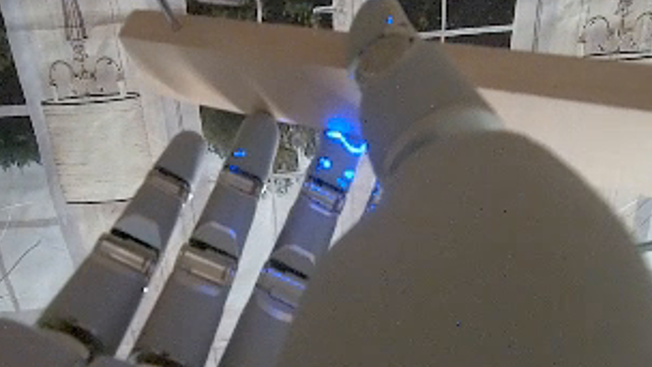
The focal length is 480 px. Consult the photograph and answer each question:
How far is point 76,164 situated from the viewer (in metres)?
0.546

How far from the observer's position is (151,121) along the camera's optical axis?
54.2 centimetres

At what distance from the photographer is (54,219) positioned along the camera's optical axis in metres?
0.562

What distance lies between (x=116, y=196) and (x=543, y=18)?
50.4 cm

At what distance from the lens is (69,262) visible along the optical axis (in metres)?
0.576

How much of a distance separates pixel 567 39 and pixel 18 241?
2.197ft

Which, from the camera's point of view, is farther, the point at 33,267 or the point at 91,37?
the point at 33,267

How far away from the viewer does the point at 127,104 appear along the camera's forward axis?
0.535 meters

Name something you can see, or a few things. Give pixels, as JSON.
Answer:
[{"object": "pale bar", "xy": [620, 114]}]

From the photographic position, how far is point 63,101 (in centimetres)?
52.9

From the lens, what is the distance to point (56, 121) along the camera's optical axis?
53.4 centimetres

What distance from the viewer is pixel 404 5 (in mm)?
539

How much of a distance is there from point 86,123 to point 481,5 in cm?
44.0

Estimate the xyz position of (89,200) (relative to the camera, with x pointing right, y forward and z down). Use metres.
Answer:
(-0.287, 0.558, 0.020)

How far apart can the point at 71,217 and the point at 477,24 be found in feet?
1.651

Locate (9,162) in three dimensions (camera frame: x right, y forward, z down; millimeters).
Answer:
(-372, 542, -22)
